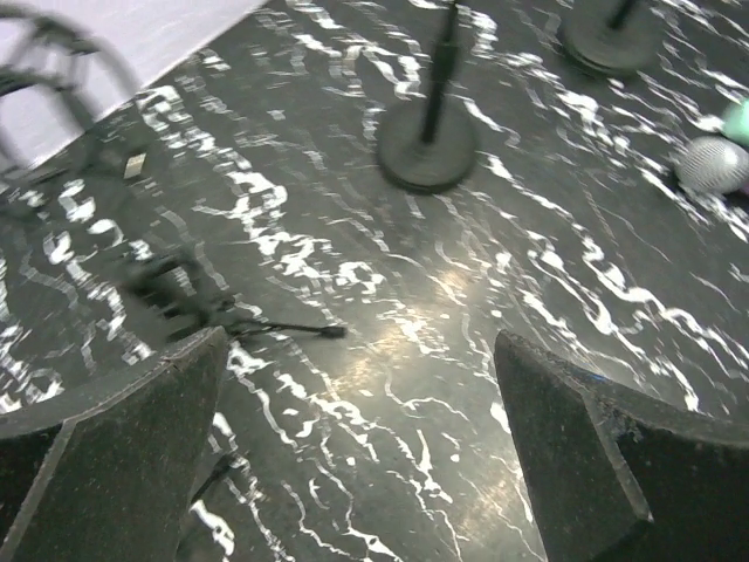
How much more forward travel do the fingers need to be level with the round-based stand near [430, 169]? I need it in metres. About 0.304 m.
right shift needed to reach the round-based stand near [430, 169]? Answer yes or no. yes
